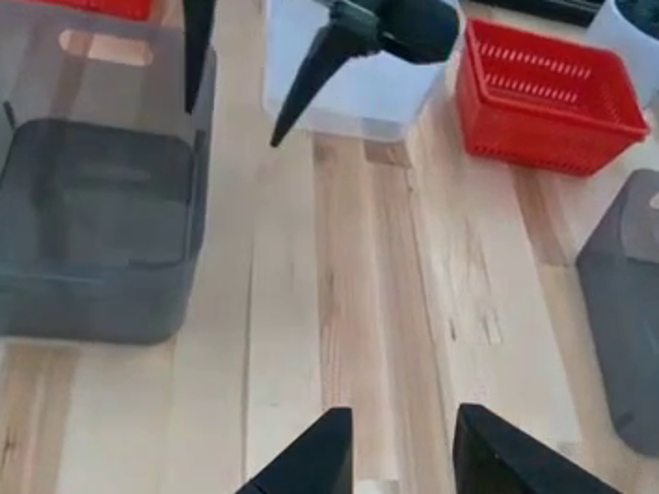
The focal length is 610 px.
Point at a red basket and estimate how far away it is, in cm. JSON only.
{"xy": [524, 73], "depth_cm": 57.0}
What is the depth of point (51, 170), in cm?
41.3
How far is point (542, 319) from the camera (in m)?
0.45
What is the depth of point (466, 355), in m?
0.42
